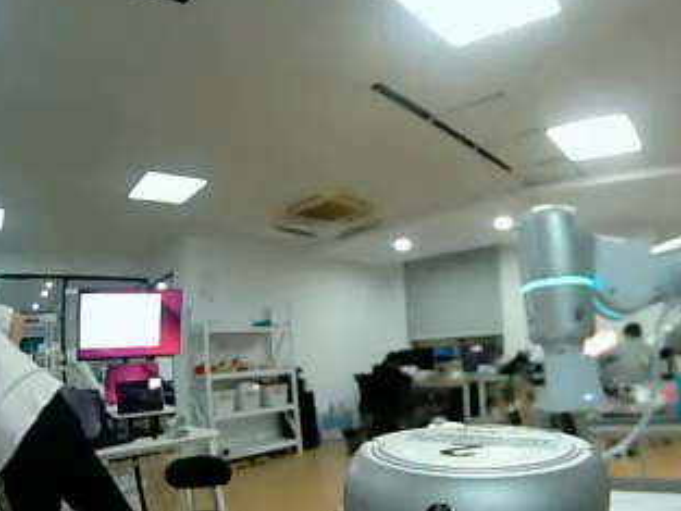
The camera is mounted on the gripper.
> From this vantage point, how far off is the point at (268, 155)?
~3.62 meters
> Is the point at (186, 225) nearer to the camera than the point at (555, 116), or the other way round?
the point at (555, 116)
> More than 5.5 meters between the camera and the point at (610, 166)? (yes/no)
no
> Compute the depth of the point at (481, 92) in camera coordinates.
~2.72 meters
